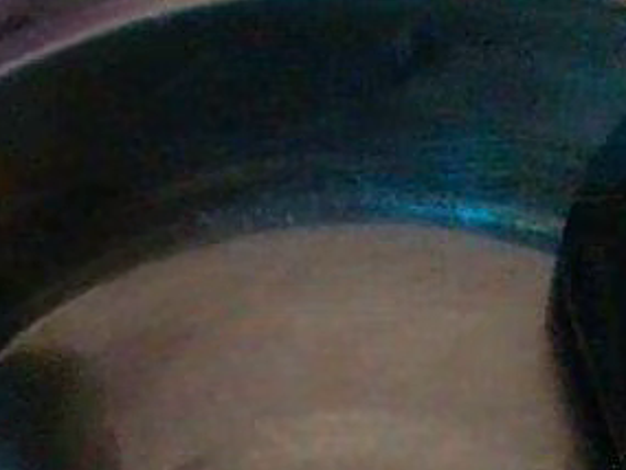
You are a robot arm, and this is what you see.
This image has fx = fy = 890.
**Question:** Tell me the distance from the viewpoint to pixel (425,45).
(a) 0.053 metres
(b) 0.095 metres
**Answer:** b

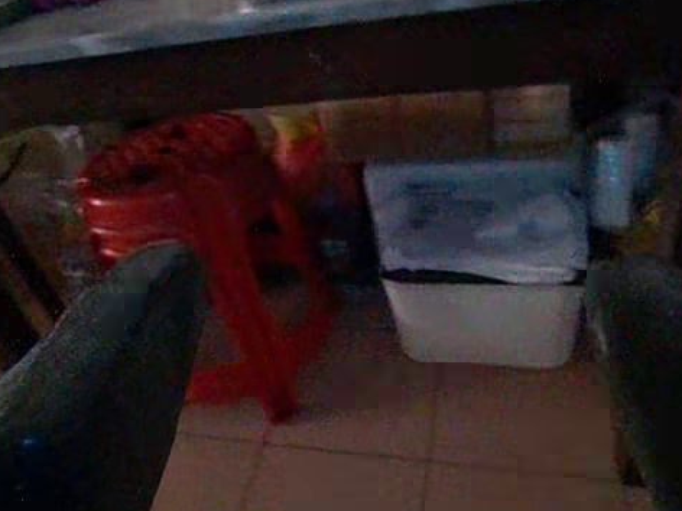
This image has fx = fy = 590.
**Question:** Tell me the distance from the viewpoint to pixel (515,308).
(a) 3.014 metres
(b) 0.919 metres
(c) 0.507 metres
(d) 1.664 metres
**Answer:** b

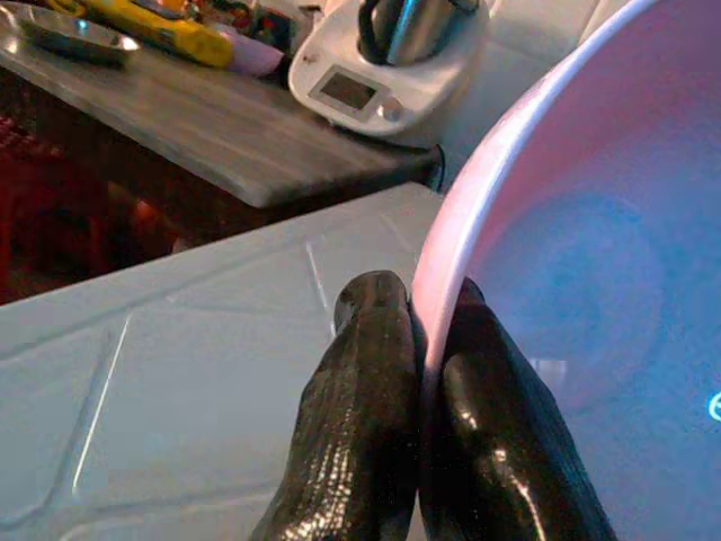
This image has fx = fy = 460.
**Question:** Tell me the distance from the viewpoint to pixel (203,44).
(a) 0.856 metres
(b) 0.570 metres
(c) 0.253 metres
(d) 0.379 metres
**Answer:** a

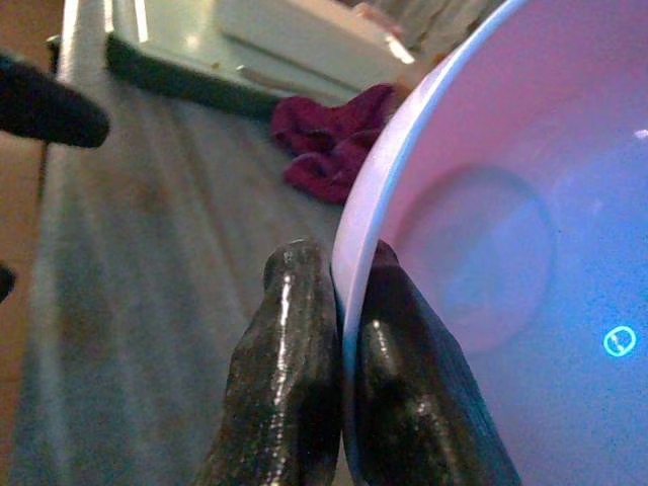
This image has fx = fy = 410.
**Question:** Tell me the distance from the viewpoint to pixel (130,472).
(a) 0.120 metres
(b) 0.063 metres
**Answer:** a

